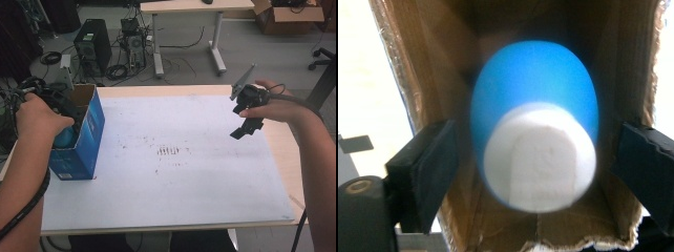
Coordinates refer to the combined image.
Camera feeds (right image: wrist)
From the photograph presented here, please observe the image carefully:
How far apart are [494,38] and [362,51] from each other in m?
0.157

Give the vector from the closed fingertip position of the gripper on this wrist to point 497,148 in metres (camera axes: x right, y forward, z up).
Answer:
(-0.016, -0.055, 0.002)

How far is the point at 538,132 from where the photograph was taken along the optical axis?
54mm

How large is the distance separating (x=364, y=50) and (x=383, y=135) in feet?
0.356

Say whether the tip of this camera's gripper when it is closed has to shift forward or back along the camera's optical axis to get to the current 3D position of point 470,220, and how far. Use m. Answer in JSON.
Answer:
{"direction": "forward", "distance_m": 0.032}

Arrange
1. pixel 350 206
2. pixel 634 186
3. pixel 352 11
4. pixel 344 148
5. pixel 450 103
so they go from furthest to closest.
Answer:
pixel 344 148, pixel 352 11, pixel 450 103, pixel 634 186, pixel 350 206

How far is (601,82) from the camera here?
0.129 meters

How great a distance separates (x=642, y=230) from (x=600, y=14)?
0.443m

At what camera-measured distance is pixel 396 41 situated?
0.085m

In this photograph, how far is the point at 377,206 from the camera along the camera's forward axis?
0.056 metres

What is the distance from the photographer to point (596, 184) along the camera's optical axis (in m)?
0.144

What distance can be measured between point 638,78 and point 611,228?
8.2cm

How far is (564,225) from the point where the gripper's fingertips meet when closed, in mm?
54

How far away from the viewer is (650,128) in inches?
3.08

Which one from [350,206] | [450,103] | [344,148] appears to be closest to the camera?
[350,206]

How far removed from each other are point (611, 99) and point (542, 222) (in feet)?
0.258

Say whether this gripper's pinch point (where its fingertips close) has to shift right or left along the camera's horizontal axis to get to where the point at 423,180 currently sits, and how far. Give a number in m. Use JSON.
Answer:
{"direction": "left", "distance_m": 0.038}

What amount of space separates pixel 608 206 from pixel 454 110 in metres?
0.105

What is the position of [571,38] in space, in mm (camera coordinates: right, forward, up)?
(58, 198, 77)

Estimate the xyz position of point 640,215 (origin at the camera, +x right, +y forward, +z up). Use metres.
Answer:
(0.055, 0.090, -0.037)

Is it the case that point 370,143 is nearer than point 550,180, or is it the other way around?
point 550,180

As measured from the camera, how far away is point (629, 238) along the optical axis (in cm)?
11.1

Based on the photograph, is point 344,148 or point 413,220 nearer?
point 413,220

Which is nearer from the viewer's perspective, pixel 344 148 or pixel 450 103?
pixel 450 103

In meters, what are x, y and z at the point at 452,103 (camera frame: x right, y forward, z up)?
(-0.030, 0.128, 0.013)

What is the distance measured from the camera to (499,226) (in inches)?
5.53

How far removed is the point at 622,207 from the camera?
4.52 inches
